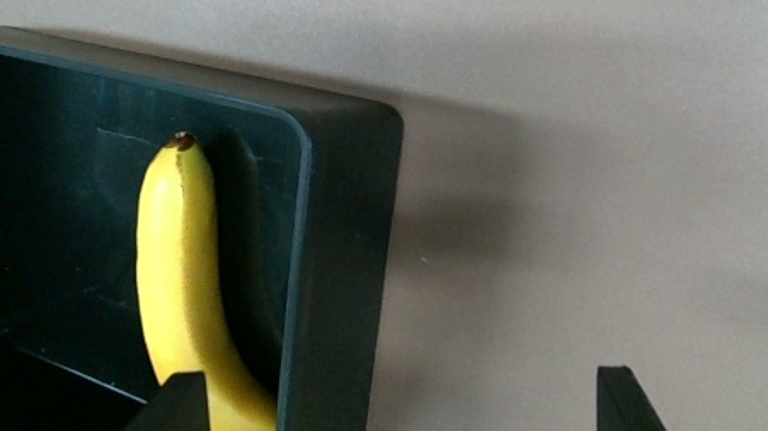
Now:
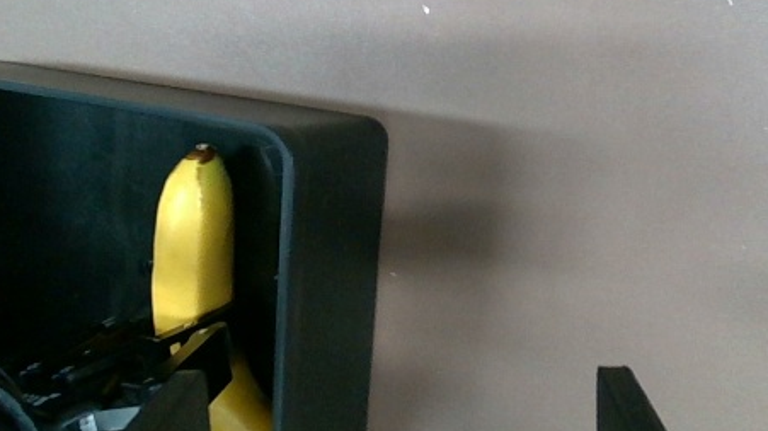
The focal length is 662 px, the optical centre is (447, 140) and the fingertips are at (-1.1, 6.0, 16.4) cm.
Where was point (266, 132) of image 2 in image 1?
[282, 114]
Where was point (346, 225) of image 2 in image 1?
[358, 214]
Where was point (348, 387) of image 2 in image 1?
[352, 377]
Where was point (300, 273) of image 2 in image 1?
[311, 261]
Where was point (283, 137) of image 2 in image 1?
[301, 120]
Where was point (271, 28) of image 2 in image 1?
[302, 2]
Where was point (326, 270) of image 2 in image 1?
[335, 258]
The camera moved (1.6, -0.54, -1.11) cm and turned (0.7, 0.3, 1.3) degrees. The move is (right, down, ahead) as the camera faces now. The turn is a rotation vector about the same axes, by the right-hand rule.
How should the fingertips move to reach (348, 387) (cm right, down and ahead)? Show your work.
In image 1: (352, 377)
Lens distortion: small
Corrected for the turn = (352, 377) rotated by (-0.7, -0.3, -1.3) degrees = (354, 388)
Disparity in x = 354 - 348 = 6 px, too small to triangulate
Estimated depth ≈ 32.4 cm
Right of the camera = (x - centre x) * depth / focal length = (348 - 447) * 32.4 / 662 = -4.8 cm
Down from the camera = (y - centre y) * depth / focal length = (387 - 140) * 32.4 / 662 = 12.1 cm
From the fingertips = (right, down, depth) - fingertips = (-4.8, 12.1, 32.4) - (-1.1, 6.0, 16.4) = (-3.7, 6.1, 16.0) cm
Between the fingers? no
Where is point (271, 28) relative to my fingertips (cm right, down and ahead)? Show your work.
In image 1: (302, 2)
Lens distortion: small
Corrected for the turn = (302, 2) rotated by (-0.7, -0.3, -1.3) degrees = (296, 14)
Disparity in x = 296 - 271 = 25 px
Pixels from centre = 296 - 447 = -151 px
Depth = (focal length * move right - pixels from centre * move ahead) / disparity = (662 * 1.6 - (-151) * (-1.11)) / 25 = (1059.2 - 167.61) / 25 = 891.59 / 25 = 35.7 cm
Right of the camera = (x - centre x) * depth / focal length = (271 - 447) * 35.7 / 662 = -9.5 cm
Down from the camera = (y - centre y) * depth / focal length = (28 - 140) * 35.7 / 662 = -6.0 cm
From the fingertips = (right, down, depth) - fingertips = (-9.5, -6.0, 35.7) - (-1.1, 6.0, 16.4) = (-8.4, -12.0, 19.3) cm
Between the fingers? no
